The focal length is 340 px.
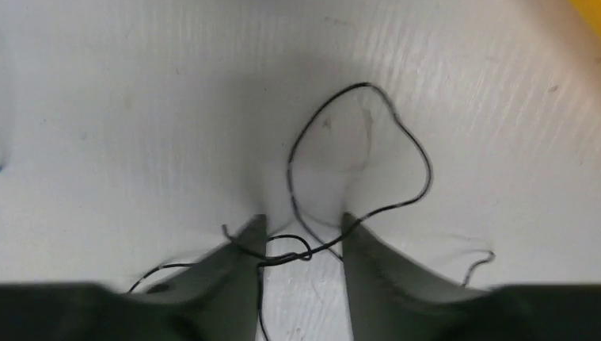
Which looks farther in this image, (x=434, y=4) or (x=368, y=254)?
(x=434, y=4)

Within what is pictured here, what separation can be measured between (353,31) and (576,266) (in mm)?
155

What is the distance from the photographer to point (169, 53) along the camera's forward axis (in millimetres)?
125

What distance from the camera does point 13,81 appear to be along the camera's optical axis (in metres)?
0.13

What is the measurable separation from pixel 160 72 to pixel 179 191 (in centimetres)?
5.0

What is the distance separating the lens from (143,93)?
0.13 metres

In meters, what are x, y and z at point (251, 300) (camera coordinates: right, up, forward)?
(-0.015, -0.038, 0.098)

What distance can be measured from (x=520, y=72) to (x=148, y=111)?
14.2 centimetres

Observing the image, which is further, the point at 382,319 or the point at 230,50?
the point at 230,50

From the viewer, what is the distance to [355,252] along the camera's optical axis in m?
0.10

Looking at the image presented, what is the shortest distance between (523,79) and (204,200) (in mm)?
136

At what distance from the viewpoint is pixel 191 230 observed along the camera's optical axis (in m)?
0.16

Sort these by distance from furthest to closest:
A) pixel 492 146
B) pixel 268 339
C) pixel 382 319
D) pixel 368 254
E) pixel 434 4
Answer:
pixel 268 339, pixel 492 146, pixel 434 4, pixel 368 254, pixel 382 319

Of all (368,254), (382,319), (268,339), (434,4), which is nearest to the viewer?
(382,319)

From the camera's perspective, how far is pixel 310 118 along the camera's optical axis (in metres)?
0.13

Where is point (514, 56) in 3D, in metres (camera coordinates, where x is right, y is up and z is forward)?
(0.078, 0.042, 0.124)

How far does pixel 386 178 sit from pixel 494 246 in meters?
0.07

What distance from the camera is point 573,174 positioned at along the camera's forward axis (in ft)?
0.47

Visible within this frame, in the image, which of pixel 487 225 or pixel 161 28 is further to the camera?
pixel 487 225

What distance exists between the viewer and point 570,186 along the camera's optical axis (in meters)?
0.14

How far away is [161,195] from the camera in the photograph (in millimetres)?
149

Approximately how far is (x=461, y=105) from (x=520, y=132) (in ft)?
0.09

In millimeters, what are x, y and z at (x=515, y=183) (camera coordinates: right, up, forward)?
(92, -5, 144)
